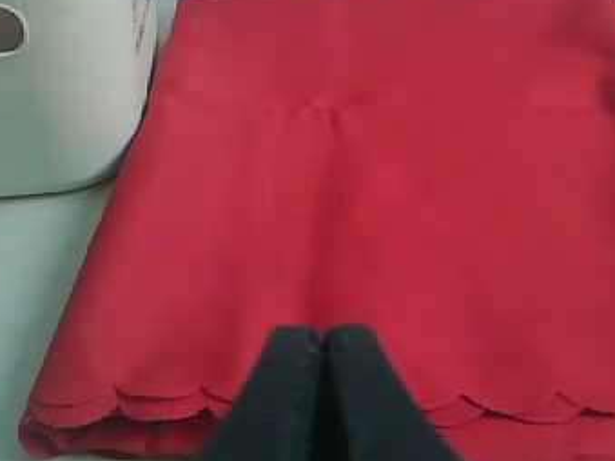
Q: For the surface at [273, 284] and the surface at [385, 158], which is farther from the camera?
A: surface at [385, 158]
Q: Out of the surface at [113, 28] and the surface at [285, 421], which is closer in?
A: surface at [285, 421]
Q: How far does the camera sit from the surface at [527, 360]? I need it in cm. Number only.
A: 37.5
Q: How far is the surface at [55, 129] located from the surface at [113, 28]? I need it in cm. Number only.
A: 6.3
